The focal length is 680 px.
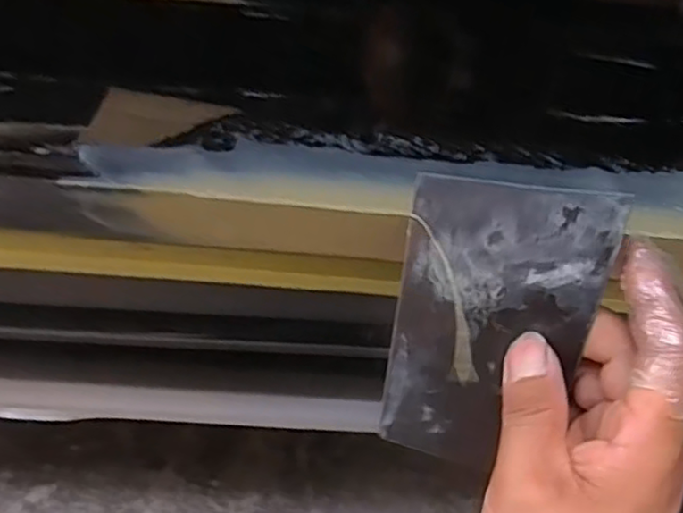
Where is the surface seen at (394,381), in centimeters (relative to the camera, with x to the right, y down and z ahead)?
(2.4, 5.3, 28.8)

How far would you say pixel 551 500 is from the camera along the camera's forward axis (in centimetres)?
21.2

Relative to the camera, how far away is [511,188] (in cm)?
23.0

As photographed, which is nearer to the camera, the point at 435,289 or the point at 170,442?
the point at 435,289

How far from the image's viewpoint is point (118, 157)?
26.4 cm

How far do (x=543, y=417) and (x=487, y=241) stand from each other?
0.066m

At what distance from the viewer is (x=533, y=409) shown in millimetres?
231

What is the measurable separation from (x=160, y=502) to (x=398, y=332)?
0.589 meters

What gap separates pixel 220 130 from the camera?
25.2 centimetres

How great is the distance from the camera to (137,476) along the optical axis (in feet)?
2.651

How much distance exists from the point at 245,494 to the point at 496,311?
22.80 inches

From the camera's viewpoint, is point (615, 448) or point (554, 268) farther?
point (554, 268)

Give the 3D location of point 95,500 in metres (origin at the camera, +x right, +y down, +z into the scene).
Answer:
(-0.253, 0.263, 0.789)

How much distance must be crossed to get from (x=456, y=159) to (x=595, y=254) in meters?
0.059

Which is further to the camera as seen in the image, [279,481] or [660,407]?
[279,481]

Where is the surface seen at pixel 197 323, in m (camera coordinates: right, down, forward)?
(-0.078, 0.040, 0.422)

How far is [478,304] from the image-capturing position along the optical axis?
0.833ft

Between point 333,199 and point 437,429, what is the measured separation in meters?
0.110

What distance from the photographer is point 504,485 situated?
22.3 centimetres

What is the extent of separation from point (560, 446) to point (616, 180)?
3.75 inches

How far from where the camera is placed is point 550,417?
0.749ft

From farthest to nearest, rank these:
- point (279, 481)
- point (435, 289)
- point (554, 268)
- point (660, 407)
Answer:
point (279, 481)
point (435, 289)
point (554, 268)
point (660, 407)

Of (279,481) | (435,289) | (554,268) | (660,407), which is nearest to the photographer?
(660,407)
